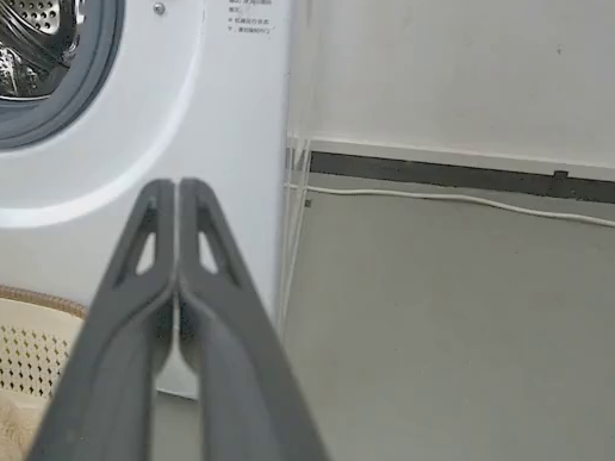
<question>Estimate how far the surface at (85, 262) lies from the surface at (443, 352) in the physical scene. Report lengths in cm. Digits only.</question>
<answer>46</answer>
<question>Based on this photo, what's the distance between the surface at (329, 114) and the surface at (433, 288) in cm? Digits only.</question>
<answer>32</answer>
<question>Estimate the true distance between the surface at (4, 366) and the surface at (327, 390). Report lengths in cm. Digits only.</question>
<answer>37</answer>
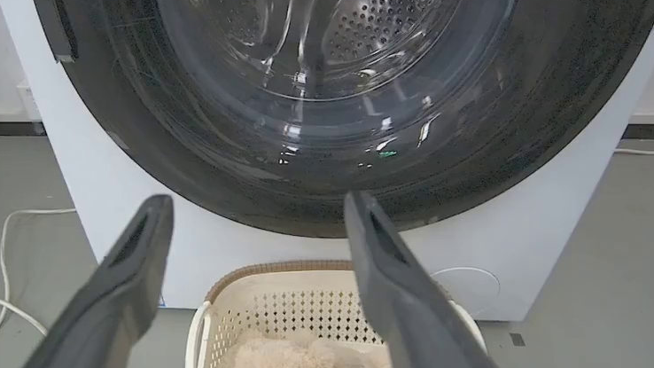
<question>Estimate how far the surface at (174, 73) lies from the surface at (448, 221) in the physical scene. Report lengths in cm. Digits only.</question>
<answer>35</answer>
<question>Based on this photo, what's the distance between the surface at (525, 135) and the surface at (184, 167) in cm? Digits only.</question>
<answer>32</answer>
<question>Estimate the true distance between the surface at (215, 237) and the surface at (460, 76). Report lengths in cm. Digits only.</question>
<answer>33</answer>
